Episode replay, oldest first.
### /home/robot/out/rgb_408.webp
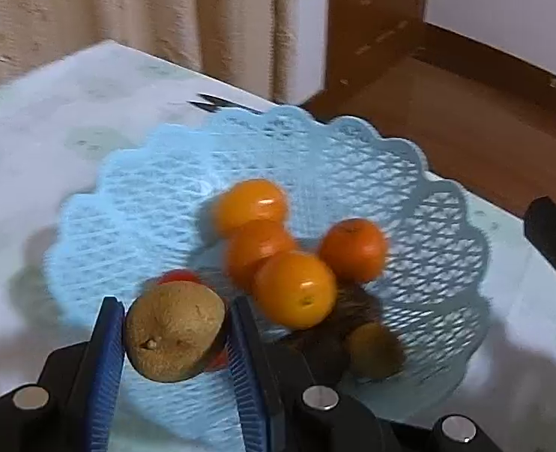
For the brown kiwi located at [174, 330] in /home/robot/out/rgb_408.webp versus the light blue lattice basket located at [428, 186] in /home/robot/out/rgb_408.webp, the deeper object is the light blue lattice basket.
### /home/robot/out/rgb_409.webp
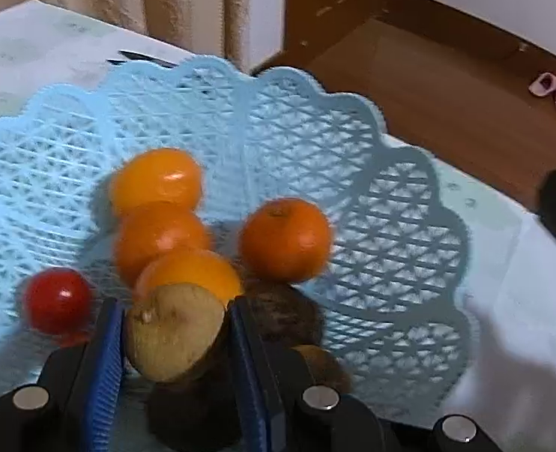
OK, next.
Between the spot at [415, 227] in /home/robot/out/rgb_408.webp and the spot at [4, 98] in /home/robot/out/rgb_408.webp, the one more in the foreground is the spot at [415, 227] in /home/robot/out/rgb_408.webp.
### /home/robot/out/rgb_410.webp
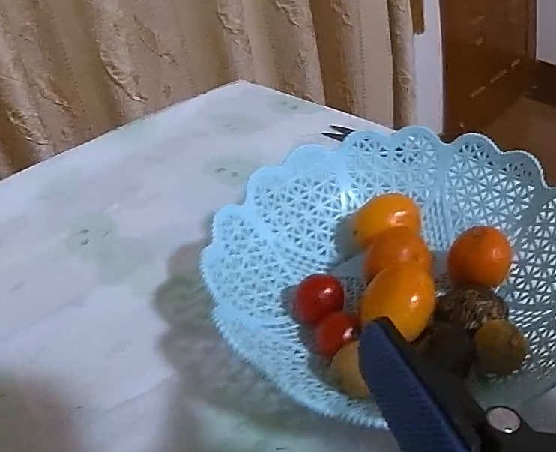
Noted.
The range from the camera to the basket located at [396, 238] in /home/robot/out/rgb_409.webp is 184 millimetres.
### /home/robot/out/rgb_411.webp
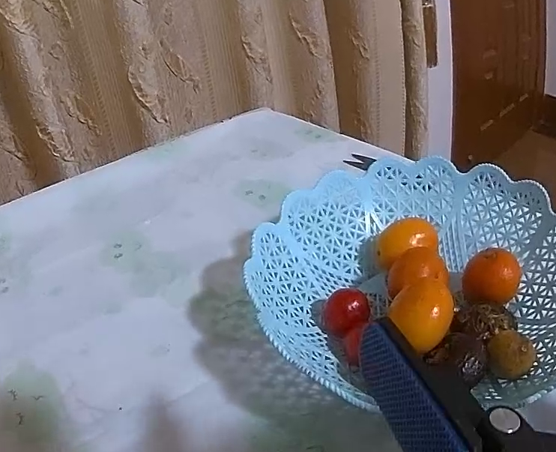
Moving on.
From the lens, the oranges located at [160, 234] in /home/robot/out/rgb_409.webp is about 170 millimetres away.
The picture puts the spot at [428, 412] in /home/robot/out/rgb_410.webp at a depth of 81 millimetres.
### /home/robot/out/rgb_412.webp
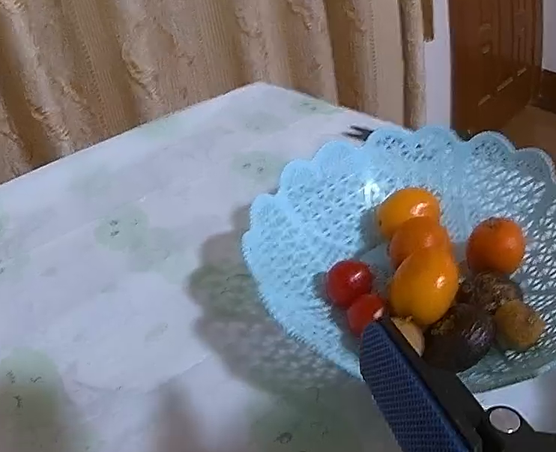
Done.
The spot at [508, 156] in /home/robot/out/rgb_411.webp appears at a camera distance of 1946 millimetres.
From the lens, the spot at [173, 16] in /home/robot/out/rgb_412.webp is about 724 millimetres away.
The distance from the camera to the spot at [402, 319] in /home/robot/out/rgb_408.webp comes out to 230 millimetres.
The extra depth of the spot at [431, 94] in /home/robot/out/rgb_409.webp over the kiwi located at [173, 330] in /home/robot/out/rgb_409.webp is 1662 millimetres.
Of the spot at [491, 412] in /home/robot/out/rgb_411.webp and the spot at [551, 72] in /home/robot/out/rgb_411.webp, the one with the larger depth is the spot at [551, 72] in /home/robot/out/rgb_411.webp.
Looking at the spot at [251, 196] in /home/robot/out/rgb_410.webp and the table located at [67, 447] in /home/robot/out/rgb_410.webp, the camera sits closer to the table located at [67, 447] in /home/robot/out/rgb_410.webp.
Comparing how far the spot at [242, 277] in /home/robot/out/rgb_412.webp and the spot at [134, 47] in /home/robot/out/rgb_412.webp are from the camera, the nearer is the spot at [242, 277] in /home/robot/out/rgb_412.webp.
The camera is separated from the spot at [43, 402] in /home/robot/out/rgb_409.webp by 70 millimetres.
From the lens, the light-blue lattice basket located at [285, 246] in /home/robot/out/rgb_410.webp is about 284 millimetres away.
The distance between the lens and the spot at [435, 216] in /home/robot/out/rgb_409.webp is 172 millimetres.
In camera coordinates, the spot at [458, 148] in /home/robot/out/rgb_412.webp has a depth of 314 millimetres.
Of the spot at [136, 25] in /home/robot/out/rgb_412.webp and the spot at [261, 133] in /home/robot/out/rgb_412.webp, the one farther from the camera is the spot at [136, 25] in /home/robot/out/rgb_412.webp.
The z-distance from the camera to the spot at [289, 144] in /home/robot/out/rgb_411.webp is 502 millimetres.
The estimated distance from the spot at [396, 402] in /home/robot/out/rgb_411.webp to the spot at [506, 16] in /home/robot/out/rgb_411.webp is 1960 millimetres.
